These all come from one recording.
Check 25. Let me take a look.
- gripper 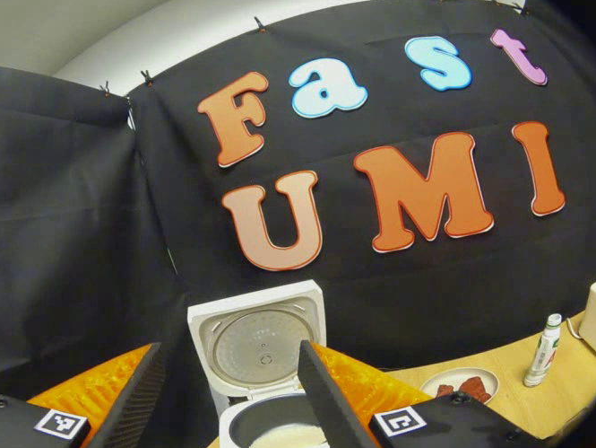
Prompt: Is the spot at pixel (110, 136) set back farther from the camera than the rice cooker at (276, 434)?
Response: Yes.

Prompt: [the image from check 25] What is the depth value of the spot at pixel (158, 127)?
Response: 100 centimetres.

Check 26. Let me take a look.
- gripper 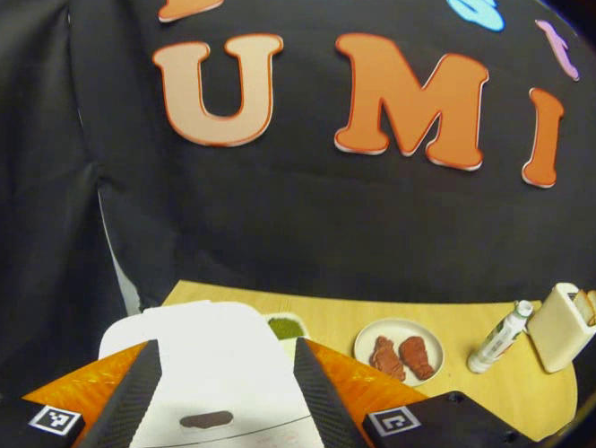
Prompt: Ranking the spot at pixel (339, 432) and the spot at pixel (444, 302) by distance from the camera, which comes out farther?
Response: The spot at pixel (444, 302).

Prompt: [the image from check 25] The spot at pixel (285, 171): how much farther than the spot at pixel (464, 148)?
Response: 18 centimetres.

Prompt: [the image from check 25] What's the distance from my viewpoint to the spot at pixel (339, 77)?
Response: 75 centimetres.

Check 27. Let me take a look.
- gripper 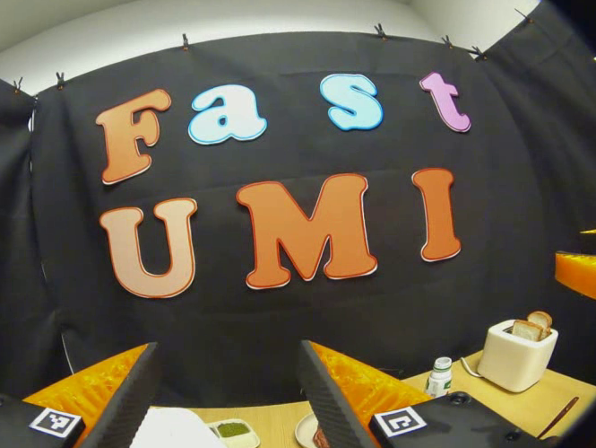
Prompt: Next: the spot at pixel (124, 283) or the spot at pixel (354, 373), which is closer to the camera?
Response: The spot at pixel (354, 373).

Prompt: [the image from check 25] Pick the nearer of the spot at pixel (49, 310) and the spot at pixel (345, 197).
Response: The spot at pixel (49, 310).

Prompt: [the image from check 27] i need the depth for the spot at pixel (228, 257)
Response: 72 centimetres.

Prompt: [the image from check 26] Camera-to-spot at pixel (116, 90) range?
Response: 60 centimetres.

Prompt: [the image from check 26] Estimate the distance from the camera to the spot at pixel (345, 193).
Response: 63 centimetres.

